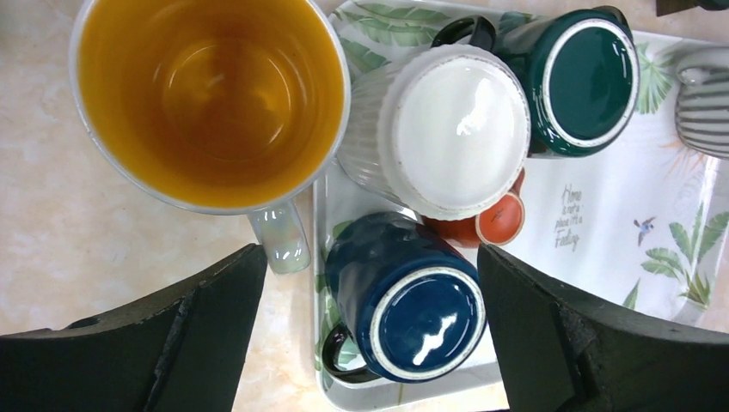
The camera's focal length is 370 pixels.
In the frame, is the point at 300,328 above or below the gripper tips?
In the frame, the point at 300,328 is below the gripper tips.
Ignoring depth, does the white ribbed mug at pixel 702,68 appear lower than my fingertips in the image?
No.
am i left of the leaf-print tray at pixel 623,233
yes
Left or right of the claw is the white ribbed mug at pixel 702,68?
The white ribbed mug at pixel 702,68? right.
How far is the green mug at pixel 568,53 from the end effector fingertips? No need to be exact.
Something like 15 cm.
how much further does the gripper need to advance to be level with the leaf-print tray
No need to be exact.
About 13 cm, forward only.
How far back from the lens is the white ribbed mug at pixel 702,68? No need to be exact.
About 31 cm from the camera.
